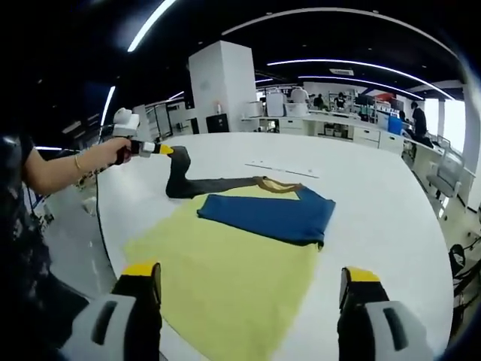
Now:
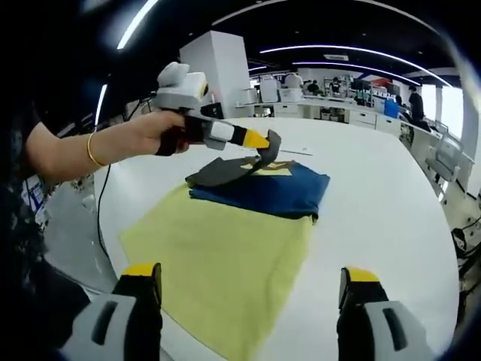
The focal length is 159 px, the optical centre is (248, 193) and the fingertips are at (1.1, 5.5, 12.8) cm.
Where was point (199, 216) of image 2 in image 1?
[205, 236]
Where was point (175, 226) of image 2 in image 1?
[180, 242]
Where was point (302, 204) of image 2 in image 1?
[308, 230]
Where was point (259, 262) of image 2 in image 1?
[266, 286]
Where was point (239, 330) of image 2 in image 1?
[246, 349]
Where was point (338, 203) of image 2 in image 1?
[342, 229]
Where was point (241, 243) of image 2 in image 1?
[248, 267]
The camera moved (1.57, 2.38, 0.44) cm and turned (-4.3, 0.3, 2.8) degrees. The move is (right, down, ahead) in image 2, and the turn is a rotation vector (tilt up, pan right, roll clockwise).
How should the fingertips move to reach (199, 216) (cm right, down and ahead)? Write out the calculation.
Same point in image 1: (205, 236)
Lens distortion: too large to triangulate
Estimated depth ≈ 30.3 cm
Right of the camera ≈ -9.7 cm
Down from the camera ≈ 4.7 cm
Offset = (right, down, depth) - fingertips = (-9.7, 4.7, 30.3) - (1.1, 5.5, 12.8) = (-10.8, -0.8, 17.5) cm
Would closing now pinch that exact spot? no
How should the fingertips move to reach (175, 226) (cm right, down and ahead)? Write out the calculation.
Same point in image 1: (180, 242)
Lens distortion: small
With the camera's turn undone = (180, 242) rotated by (4.3, -0.3, -2.8) degrees = (183, 232)
Parallax in x = 183 - 175 = 8 px, too small to triangulate
Estimated depth ≈ 29.1 cm
Right of the camera ≈ -14.6 cm
Down from the camera ≈ 6.5 cm
Offset = (right, down, depth) - fingertips = (-14.6, 6.5, 29.1) - (1.1, 5.5, 12.8) = (-15.7, 1.0, 16.3) cm
Would closing now pinch that exact spot? no
